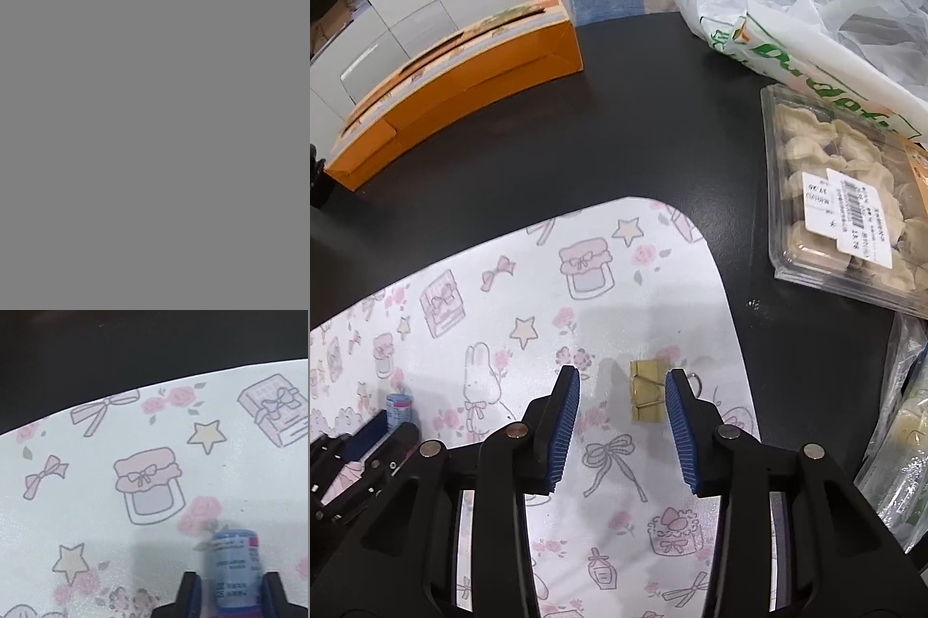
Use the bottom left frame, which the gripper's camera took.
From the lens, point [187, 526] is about 128 mm away.
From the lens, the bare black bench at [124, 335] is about 186 mm away.
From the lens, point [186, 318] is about 188 mm away.
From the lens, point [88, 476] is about 145 mm away.
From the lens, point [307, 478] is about 130 mm away.
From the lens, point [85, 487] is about 142 mm away.
